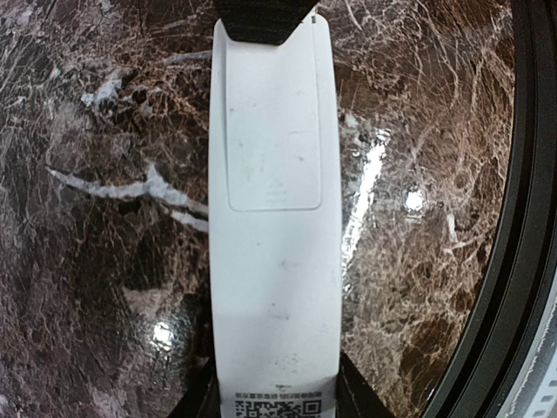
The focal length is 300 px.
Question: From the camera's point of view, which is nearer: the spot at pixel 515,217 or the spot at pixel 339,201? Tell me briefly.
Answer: The nearer one is the spot at pixel 339,201.

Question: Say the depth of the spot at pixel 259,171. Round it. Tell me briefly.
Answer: Its depth is about 3 inches.

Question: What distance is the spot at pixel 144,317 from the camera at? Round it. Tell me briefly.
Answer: Around 4 inches.

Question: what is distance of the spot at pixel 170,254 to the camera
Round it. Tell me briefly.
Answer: It's roughly 4 inches from the lens.

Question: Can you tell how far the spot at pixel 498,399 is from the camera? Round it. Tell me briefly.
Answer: Roughly 4 inches from the viewpoint.

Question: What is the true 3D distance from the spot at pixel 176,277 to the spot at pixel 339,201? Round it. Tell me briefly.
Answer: Straight line: 2 inches.

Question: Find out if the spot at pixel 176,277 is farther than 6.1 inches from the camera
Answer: No

